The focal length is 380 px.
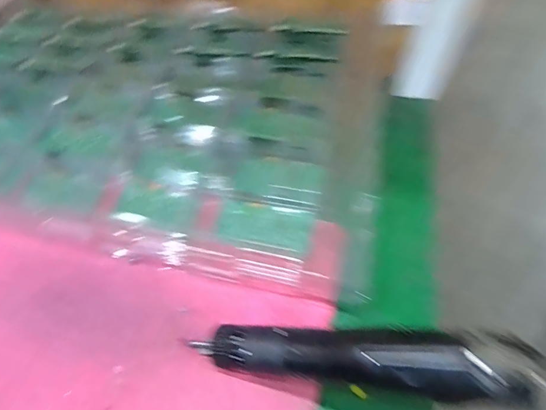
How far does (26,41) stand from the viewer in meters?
0.55

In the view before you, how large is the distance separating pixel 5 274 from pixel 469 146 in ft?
5.87

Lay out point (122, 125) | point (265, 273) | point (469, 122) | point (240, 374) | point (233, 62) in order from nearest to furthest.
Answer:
point (240, 374) < point (265, 273) < point (122, 125) < point (233, 62) < point (469, 122)

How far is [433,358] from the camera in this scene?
0.743 ft

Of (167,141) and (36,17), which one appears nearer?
(167,141)

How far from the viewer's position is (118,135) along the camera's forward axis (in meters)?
0.44

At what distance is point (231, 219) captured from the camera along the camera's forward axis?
1.230ft

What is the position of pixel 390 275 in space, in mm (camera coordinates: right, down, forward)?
(98, 61, 345)

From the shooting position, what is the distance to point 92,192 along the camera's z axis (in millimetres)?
392

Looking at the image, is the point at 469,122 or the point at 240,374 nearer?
the point at 240,374

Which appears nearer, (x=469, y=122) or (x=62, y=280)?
(x=62, y=280)

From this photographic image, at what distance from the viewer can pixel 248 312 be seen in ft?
1.08

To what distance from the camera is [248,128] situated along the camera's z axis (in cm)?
45.2

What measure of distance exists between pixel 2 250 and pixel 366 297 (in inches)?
14.27

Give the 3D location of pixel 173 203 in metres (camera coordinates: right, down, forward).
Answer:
(-0.106, -0.001, 0.382)

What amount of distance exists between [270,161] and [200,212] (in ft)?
0.32

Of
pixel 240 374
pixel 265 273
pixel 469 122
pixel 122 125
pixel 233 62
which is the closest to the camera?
pixel 240 374

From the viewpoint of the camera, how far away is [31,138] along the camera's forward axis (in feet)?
1.41

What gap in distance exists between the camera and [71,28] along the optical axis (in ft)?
1.88

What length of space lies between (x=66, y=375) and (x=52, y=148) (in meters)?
0.27

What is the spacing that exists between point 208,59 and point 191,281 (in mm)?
336

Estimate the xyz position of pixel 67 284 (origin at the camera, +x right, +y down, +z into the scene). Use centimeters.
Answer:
(-20.0, 7.7, 33.6)

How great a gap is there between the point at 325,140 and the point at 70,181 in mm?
295
